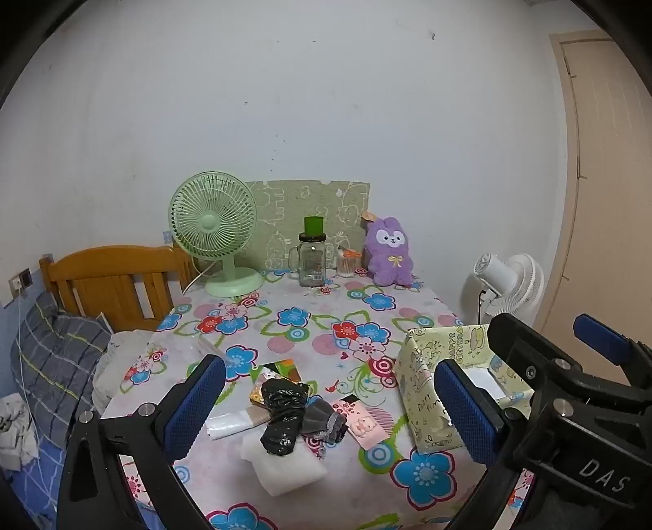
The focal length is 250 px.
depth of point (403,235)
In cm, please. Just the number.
73.4

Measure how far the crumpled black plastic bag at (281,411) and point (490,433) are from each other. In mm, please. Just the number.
258

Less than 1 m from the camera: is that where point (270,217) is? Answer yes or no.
Yes.

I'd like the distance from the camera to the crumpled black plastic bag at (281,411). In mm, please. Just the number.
264

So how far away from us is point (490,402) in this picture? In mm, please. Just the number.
64

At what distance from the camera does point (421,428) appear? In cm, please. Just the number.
24.7

